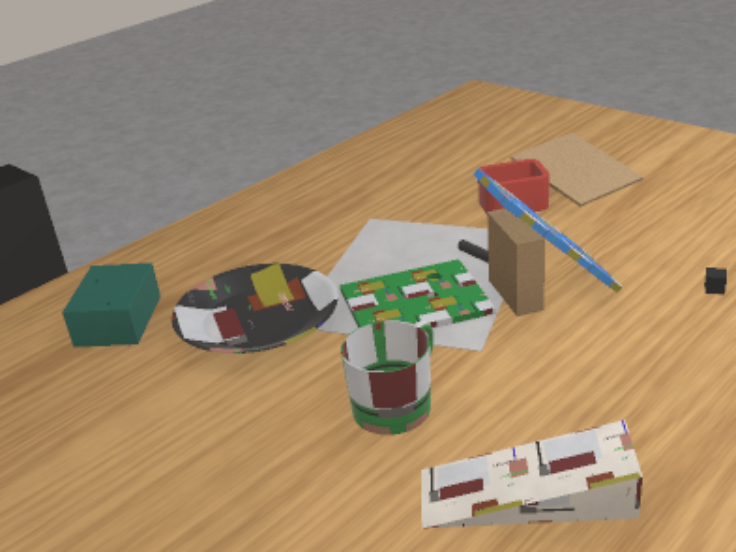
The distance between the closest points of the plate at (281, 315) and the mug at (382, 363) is 9.8 cm.
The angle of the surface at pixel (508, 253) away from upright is 0°.
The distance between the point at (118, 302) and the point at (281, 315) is 17.6 cm.
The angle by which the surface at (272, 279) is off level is 27°.
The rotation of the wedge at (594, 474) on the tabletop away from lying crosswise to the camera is 2°.
